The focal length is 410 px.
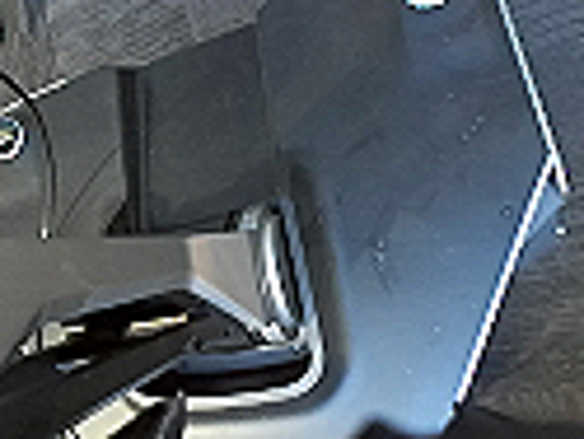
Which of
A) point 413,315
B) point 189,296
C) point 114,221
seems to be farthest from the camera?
point 114,221

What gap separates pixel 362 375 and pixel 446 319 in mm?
87

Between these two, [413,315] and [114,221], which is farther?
[114,221]

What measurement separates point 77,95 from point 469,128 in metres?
0.461

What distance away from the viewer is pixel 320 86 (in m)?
0.424

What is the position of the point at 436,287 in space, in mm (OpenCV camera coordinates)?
(125, 59, 370)

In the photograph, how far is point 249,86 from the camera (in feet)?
1.590

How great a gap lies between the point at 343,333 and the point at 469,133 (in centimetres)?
21.3

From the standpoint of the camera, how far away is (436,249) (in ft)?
1.228

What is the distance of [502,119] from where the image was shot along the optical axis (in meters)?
0.380

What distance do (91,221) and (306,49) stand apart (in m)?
0.316

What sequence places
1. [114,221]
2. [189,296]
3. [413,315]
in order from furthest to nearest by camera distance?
[114,221] → [413,315] → [189,296]

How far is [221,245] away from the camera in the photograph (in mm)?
272

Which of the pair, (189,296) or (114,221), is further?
(114,221)

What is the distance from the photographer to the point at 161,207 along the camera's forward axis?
0.472m

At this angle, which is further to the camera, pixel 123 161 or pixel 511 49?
pixel 123 161

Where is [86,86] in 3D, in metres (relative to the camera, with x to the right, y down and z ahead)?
(-0.267, -0.174, 0.504)

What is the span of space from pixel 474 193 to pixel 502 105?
0.083 meters

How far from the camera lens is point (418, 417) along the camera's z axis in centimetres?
35.7

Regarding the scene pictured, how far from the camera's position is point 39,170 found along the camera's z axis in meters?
0.499

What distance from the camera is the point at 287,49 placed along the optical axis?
17.36 inches

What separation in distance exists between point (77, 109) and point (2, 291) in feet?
1.504

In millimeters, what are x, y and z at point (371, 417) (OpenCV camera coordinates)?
(68, 173, 362)
